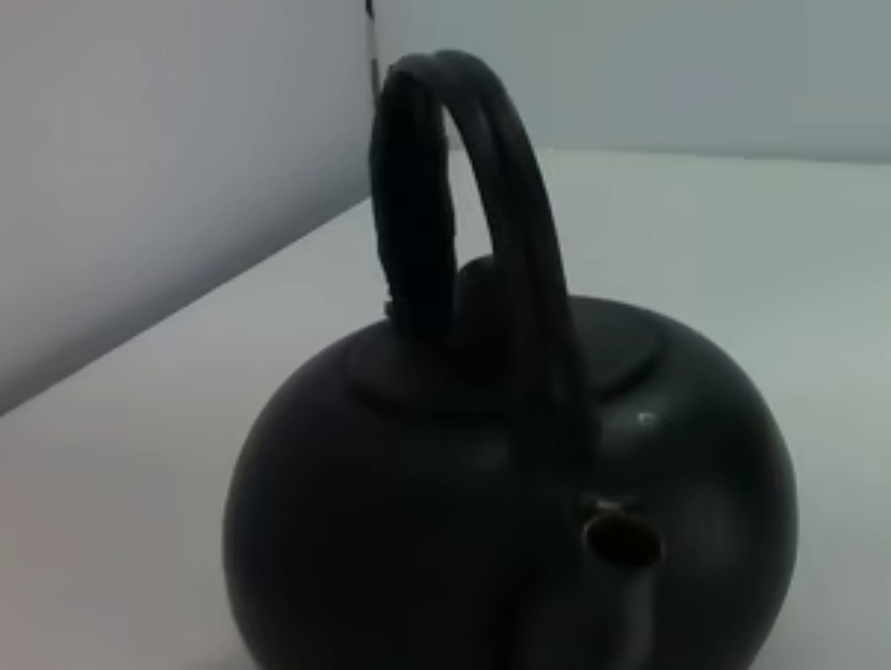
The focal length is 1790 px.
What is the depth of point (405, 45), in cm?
92.3
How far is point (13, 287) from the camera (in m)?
0.658
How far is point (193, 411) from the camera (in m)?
0.625
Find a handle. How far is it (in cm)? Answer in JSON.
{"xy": [556, 420], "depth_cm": 37.3}
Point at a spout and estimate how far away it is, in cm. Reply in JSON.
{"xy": [588, 641], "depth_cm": 36.9}
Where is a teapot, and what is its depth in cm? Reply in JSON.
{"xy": [508, 509], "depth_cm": 37.0}
